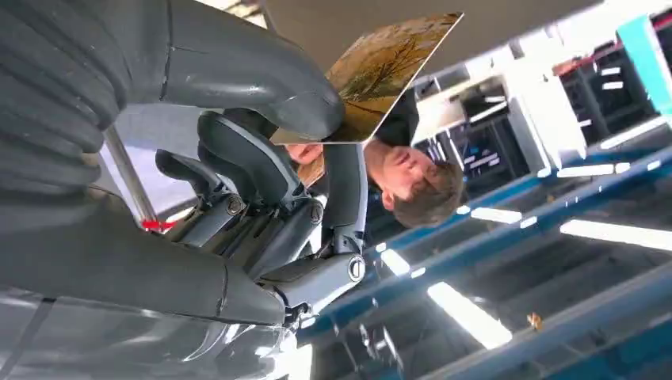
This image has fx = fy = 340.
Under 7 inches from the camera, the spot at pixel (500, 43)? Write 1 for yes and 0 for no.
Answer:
0
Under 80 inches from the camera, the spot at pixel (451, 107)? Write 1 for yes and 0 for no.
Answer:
0
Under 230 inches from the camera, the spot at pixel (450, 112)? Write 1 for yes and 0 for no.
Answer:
1
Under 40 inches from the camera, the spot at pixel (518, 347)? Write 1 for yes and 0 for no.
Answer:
0
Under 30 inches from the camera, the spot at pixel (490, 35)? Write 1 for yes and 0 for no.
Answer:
1
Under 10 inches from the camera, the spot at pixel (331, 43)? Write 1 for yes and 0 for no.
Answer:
0
